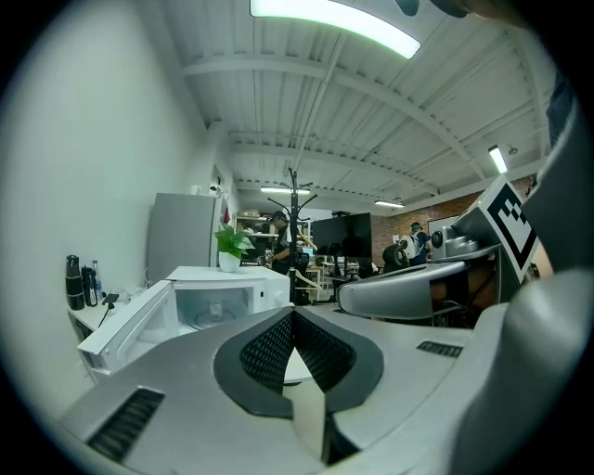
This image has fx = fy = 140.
### What distance is there between the spot at (169, 185) and the spot at (199, 190)? Use mm.
441

### What distance is there between the spot at (316, 165) and the spot at (181, 324)? Use mm.
3143

### Is the gap between the camera and the spot at (316, 165) smaller than 4000 mm?
yes

### Camera-to-spot at (199, 190) range? Use mm.
917

### Compute the depth of the spot at (404, 262) in camera coordinates. Use mm.
929

### Do you think the spot at (340, 247) or the spot at (169, 185) is closer to the camera?
spot at (169, 185)

### Along the viewing direction, how far away is the spot at (181, 324)? Use mm.
398

